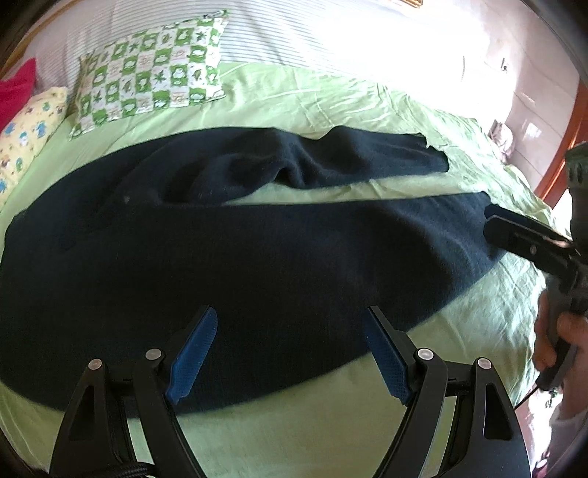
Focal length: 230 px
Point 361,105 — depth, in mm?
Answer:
About 413 mm from the camera.
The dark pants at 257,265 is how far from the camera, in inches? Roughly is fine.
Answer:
Depth: 6 in.
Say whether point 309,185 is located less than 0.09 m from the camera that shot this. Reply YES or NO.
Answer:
NO
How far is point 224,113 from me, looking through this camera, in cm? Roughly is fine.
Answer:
Approximately 34 cm.
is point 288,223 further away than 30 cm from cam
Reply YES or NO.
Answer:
NO
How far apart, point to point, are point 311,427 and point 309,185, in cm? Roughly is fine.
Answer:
roughly 22 cm
